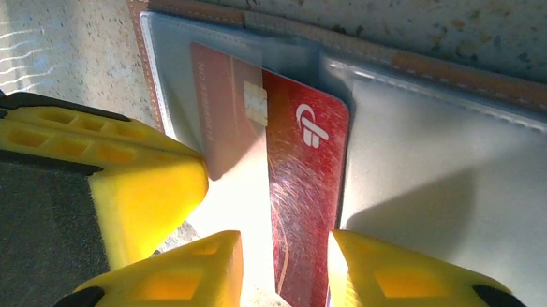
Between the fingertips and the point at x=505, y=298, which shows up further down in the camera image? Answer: the point at x=505, y=298
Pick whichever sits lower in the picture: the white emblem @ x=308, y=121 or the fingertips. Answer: the fingertips
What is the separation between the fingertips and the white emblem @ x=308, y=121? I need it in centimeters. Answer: 3.4
